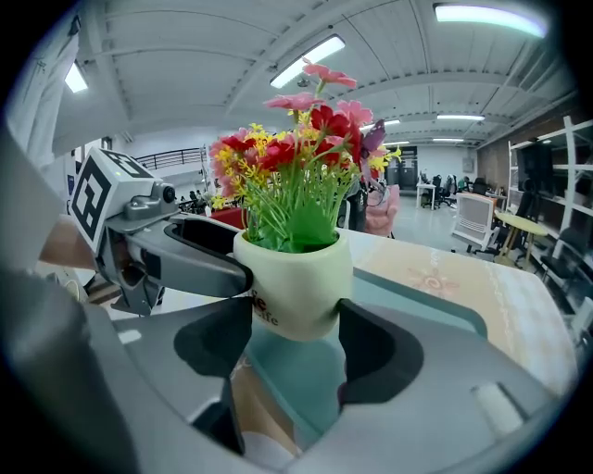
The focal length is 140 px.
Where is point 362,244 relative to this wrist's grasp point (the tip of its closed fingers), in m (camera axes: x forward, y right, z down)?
(0.288, 0.199, -0.011)

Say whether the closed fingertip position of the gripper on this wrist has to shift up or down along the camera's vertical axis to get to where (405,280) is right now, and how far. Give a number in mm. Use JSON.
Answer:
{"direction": "down", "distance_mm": 43}

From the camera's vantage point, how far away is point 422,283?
0.665 feet

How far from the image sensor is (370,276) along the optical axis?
0.242m

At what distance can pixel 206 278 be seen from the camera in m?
0.085

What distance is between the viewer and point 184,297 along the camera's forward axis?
230 millimetres

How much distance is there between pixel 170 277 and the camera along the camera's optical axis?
76 millimetres

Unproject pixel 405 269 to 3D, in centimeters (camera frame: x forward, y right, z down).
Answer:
(25.1, 22.9, 8.4)

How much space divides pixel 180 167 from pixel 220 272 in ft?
29.382

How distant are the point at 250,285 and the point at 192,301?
0.778 feet

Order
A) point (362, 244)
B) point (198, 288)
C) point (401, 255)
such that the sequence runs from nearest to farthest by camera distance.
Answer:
point (198, 288) → point (401, 255) → point (362, 244)

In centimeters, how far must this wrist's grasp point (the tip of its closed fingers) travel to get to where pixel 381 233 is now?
190.9

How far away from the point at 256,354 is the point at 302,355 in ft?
0.185

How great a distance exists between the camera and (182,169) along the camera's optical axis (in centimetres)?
580.9

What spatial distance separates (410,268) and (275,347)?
0.976 ft

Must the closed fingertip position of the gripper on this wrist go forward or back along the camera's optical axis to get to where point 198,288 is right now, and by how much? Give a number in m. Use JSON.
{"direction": "back", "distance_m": 0.023}

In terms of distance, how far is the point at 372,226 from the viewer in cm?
169.4

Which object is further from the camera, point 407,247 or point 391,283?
point 407,247

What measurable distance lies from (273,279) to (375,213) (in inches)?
84.11

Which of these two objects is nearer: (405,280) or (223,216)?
(405,280)

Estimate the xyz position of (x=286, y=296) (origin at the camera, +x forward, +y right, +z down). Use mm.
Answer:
(90, -8, 45)

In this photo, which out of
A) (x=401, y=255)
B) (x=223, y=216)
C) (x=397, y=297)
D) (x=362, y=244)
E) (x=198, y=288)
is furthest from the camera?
(x=223, y=216)

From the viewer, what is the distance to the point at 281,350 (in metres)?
0.138

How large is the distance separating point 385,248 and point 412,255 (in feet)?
0.244

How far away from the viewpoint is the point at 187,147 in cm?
539.1

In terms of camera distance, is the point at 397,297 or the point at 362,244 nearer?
the point at 397,297

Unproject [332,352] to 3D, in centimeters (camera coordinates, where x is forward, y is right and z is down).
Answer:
(12.9, 3.9, 14.0)
